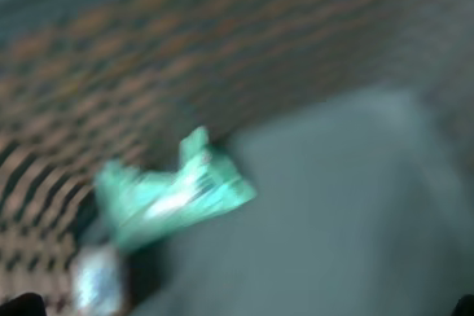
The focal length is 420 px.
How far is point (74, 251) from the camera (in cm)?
40.3
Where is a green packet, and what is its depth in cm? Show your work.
Position in the image: (156, 202)
Edge pixels: (103, 213), (231, 161)
Apparent span = √((231 - 103)² + (213 - 161)²) = 138 px
True span ≈ 13.1 cm
Distance from the camera = focal length · true span / apparent span = 420 · 13.1 / 138 = 39.9 cm
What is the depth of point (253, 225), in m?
0.41
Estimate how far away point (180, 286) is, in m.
0.39
